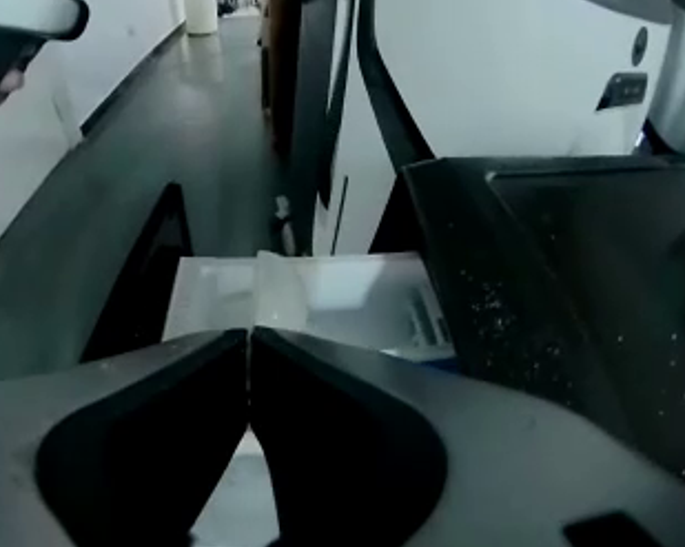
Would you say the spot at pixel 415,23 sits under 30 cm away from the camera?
No.
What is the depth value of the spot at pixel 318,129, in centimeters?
68.6 cm.
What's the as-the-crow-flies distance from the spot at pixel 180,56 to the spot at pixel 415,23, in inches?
130.1 in.
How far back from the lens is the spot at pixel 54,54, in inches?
44.4 in.
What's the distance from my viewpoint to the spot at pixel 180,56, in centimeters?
256.3 cm.
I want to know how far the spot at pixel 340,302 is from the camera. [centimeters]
24.7 cm.
